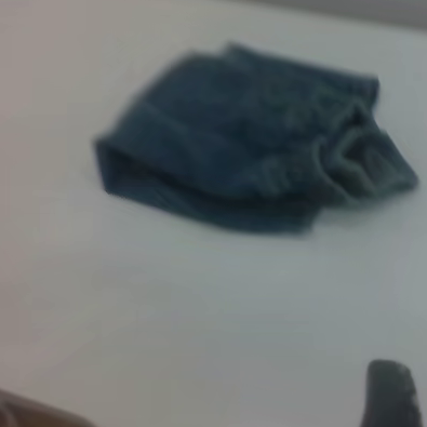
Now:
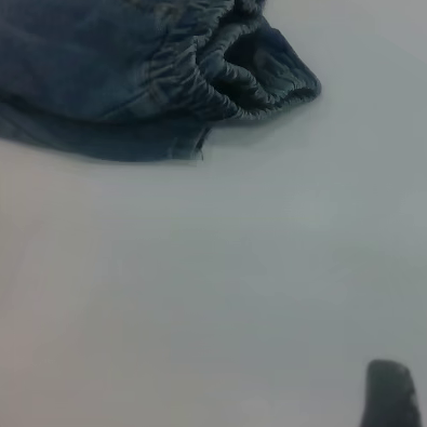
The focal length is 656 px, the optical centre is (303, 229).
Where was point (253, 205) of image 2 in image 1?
[353, 279]
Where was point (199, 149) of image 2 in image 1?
[310, 227]
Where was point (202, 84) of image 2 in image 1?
[319, 174]
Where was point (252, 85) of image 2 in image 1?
[360, 177]
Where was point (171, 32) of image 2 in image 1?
[298, 132]
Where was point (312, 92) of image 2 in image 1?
[410, 185]
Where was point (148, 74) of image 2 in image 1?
[276, 163]
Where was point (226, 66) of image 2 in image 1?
[341, 161]
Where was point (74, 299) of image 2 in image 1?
[199, 343]
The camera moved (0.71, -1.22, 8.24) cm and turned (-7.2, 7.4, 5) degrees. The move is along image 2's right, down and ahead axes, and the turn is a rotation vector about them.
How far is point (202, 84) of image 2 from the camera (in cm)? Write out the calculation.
Same point in image 1: (319, 174)
Lens distortion: small
Corrected for the turn = (319, 174) rotated by (7.2, -7.4, -5) degrees = (225, 92)
Disparity in x = 225 - 202 = 23 px
Pixels from centre = 225 - 303 = -78 px
Depth = (focal length × move right - pixels from centre × move ahead) / disparity = (656 × 0.71 - (-78) × 8.24) / 23 = (465.76 - (-642.72)) / 23 = 1108.48 / 23 = 48.2 cm
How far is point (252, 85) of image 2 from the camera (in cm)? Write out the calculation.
Same point in image 1: (360, 177)
Lens distortion: small
Corrected for the turn = (360, 177) rotated by (7.2, -7.4, -5) degrees = (267, 92)
Disparity in x = 267 - 252 = 15 px
Pixels from centre = 267 - 303 = -36 px
Depth = (focal length × move right - pixels from centre × move ahead) / disparity = (656 × 0.71 - (-36) × 8.24) / 15 = (465.76 - (-296.64)) / 15 = 762.4 / 15 = 50.8 cm
